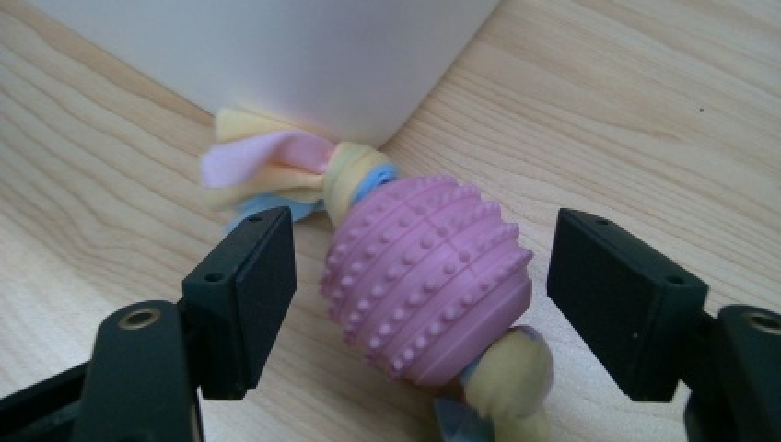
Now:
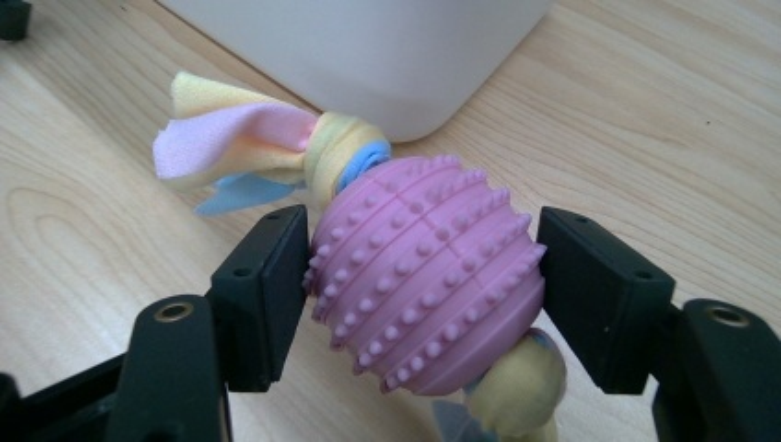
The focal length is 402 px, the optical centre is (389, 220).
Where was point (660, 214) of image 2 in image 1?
[658, 225]
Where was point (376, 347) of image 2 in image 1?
moved
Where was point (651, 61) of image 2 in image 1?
[630, 41]
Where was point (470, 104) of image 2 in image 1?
[426, 106]
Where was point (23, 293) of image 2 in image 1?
out of view
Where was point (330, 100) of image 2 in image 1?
hidden
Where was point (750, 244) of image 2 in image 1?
[764, 252]
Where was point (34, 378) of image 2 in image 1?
out of view
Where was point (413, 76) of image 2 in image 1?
[341, 82]
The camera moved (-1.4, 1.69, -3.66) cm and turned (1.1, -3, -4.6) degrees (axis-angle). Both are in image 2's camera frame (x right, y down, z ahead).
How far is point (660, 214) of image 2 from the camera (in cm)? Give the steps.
Same point in image 1: (658, 225)
Lens distortion: small
With the camera's turn undone = (658, 225) rotated by (-1.1, 3, 4.6) degrees = (688, 256)
Disparity in y = 256 - 214 = 42 px
Pixels from centre = 256 - 220 = 36 px
Depth = (focal length * move down - pixels from centre * move ahead) / disparity = (402 * 1.69 - 36 * (-3.66)) / 42 = (679.38 - (-131.76)) / 42 = 811.14 / 42 = 19.3 cm
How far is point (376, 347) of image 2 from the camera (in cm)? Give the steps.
Same point in image 1: it moved, so can't triangulate
Estimated depth ~ 8.1 cm
